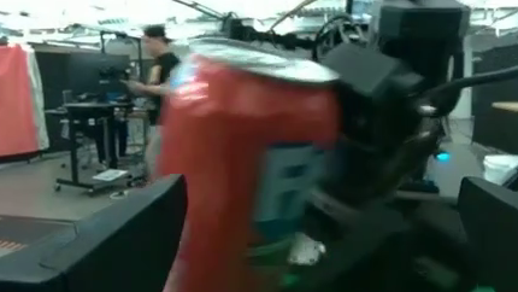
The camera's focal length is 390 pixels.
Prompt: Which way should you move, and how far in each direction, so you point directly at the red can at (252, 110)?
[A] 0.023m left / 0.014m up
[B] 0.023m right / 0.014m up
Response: A

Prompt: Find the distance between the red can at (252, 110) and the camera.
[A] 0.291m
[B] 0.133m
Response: B

